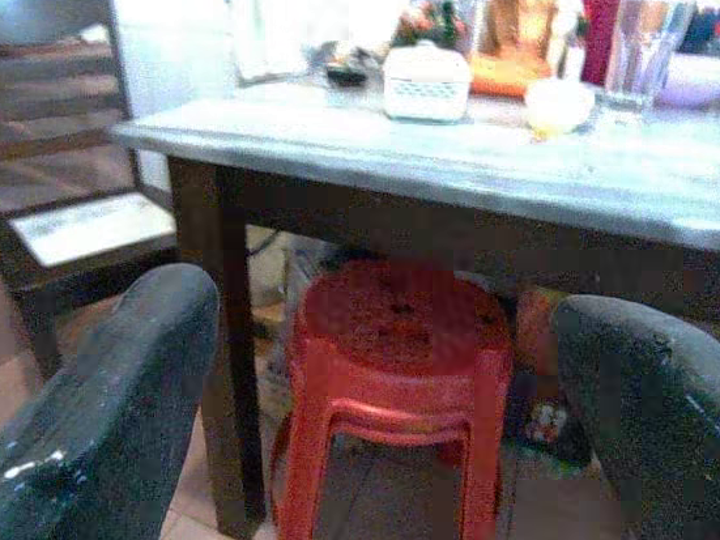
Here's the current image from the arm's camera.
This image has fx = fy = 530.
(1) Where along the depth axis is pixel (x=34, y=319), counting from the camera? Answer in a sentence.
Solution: The camera is separated from pixel (x=34, y=319) by 859 mm.
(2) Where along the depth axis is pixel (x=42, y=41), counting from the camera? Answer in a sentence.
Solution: The camera is separated from pixel (x=42, y=41) by 1056 mm.
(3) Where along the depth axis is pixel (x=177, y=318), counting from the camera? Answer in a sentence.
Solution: The camera is separated from pixel (x=177, y=318) by 79 mm.
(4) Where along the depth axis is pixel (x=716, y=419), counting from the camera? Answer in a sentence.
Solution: The camera is separated from pixel (x=716, y=419) by 63 mm.
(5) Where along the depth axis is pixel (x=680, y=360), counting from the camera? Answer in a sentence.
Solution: The camera is separated from pixel (x=680, y=360) by 71 mm.
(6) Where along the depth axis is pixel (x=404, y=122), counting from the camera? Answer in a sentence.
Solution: The camera is separated from pixel (x=404, y=122) by 612 mm.
